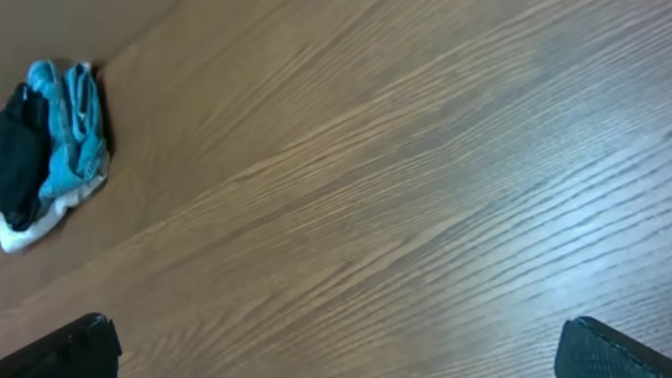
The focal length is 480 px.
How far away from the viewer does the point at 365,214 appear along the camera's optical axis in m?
0.497

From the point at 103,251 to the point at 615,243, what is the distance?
2.332ft

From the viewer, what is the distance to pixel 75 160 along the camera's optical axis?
764 millimetres

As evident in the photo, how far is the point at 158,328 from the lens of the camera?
64.3cm

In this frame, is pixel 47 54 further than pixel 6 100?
No

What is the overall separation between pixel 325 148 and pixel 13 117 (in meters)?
0.564

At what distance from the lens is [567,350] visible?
3.70 inches

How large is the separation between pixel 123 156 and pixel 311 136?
0.396m

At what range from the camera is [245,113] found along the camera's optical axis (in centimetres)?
63.7

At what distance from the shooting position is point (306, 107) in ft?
1.890

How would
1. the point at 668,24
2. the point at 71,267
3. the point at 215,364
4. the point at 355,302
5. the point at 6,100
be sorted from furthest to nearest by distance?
1. the point at 6,100
2. the point at 71,267
3. the point at 215,364
4. the point at 355,302
5. the point at 668,24

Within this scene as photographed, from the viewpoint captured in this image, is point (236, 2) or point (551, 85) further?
point (236, 2)

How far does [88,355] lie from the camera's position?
86mm

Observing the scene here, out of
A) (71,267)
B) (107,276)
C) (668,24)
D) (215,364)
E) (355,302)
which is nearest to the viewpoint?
(668,24)

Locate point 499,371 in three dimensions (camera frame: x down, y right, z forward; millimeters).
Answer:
(148, 133, 392)

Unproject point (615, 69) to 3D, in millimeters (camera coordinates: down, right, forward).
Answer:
(-99, 232, 387)

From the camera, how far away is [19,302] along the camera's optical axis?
0.884 meters

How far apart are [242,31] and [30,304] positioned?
0.628m

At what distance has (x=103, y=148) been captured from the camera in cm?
79.2

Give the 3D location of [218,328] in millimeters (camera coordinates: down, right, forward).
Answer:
(168, -141, 580)

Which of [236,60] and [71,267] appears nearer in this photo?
[236,60]

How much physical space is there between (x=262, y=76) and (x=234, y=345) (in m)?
0.341

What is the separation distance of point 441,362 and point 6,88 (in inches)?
37.18
